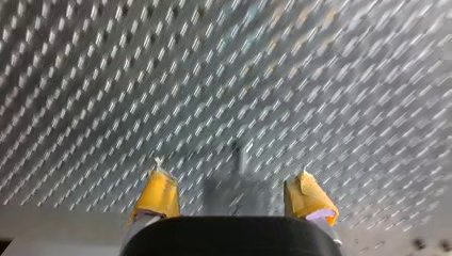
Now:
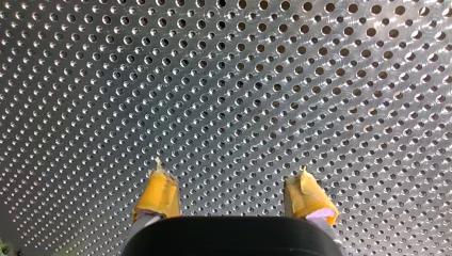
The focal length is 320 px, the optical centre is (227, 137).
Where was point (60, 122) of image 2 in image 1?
out of view
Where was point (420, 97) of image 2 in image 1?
out of view
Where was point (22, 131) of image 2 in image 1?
out of view
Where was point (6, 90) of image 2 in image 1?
out of view
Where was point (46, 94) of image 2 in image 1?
out of view
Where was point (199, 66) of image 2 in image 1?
out of view
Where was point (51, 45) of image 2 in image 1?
out of view
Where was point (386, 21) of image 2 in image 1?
out of view
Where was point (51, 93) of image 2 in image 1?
out of view
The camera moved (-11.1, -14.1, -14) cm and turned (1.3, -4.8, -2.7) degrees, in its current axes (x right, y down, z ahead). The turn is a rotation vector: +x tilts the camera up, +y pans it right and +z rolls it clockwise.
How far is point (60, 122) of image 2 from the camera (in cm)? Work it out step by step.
Same point in image 1: out of view, so can't triangulate
Depth by eye ≈ 41.7 cm
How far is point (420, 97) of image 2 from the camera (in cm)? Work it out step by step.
Same point in image 1: out of view, so can't triangulate
Depth by eye ≈ 32.5 cm
